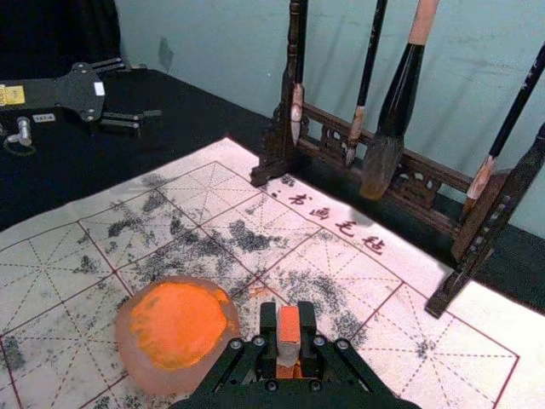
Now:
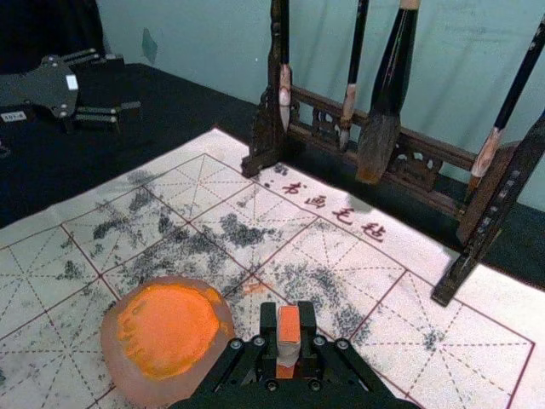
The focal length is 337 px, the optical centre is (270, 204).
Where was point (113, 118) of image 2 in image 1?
[136, 125]
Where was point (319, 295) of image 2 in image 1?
[320, 301]
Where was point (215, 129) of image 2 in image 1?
[226, 138]
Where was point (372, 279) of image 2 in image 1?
[370, 288]
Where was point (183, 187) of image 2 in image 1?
[194, 192]
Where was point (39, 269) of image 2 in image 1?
[57, 262]
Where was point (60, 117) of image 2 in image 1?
[86, 120]
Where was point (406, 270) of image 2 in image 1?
[403, 282]
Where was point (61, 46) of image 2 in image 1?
[80, 45]
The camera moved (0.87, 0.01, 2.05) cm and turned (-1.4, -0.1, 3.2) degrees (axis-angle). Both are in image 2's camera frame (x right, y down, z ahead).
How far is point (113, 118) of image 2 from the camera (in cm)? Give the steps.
In image 1: (136, 125)
Lens distortion: small
Without the rotation = (136, 125) rotated by (1.4, 0.1, -3.2) degrees = (131, 124)
Parallax in x = 131 - 113 = 18 px
Pixels from centre = 131 - 270 = -139 px
Depth = (focal length * move right - pixels from centre * move ahead) / parallax = (337 * 0.87 - (-139) * 2.05) / 18 = (293.19 - (-284.95)) / 18 = 578.14 / 18 = 32.1 cm
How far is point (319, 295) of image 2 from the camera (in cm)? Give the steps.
In image 1: (320, 301)
Lens distortion: small
Without the rotation = (320, 301) rotated by (1.4, 0.1, -3.2) degrees = (325, 289)
Parallax in x = 325 - 319 = 6 px, too small to triangulate
Depth by eye: about 28.6 cm
